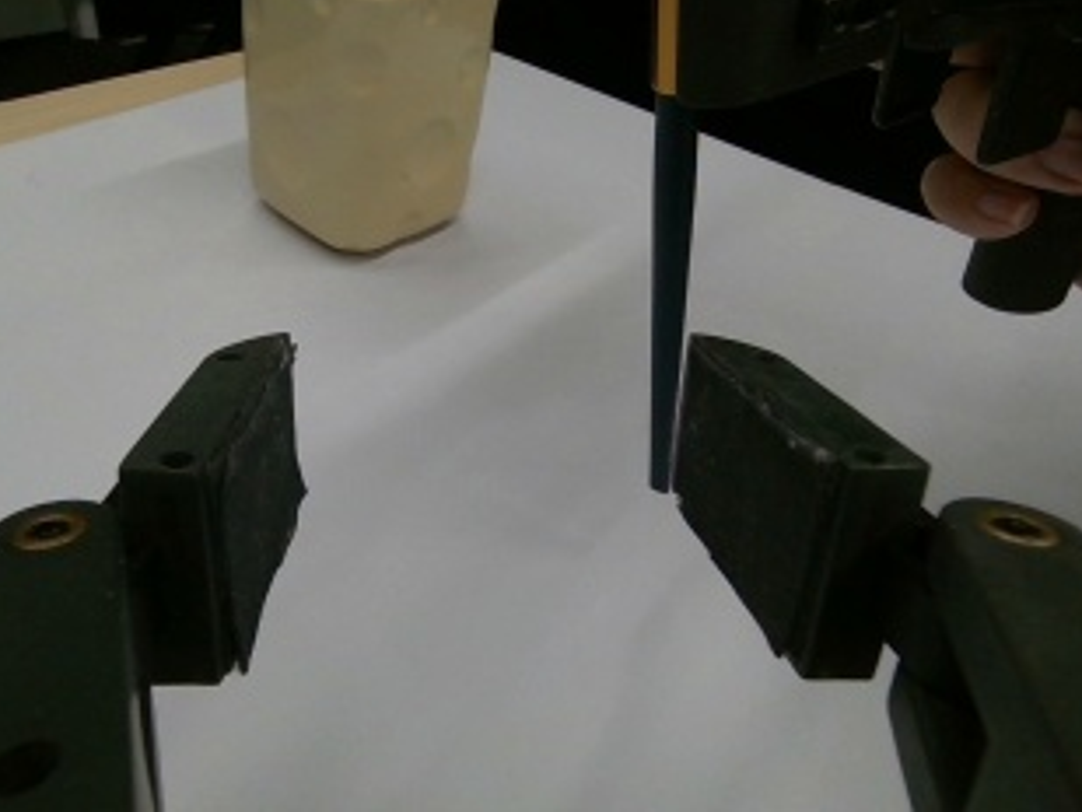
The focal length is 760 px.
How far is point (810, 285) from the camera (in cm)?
36.2
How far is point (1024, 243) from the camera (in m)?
0.194
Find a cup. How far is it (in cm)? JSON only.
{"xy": [365, 40], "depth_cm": 26.6}
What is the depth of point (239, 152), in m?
0.396
